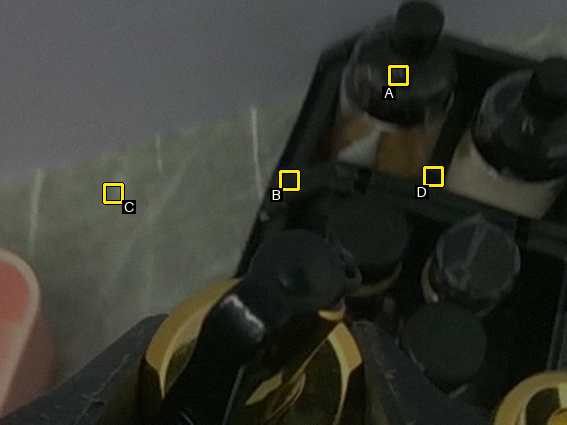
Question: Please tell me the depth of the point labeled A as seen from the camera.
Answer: 16.2 inches

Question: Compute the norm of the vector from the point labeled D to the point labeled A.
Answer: 4.3 inches

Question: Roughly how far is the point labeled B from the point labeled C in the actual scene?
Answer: 4.9 inches

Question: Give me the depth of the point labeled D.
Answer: 19.8 inches

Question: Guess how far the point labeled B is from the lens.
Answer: 17.7 inches

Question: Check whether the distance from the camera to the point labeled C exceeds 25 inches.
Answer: no

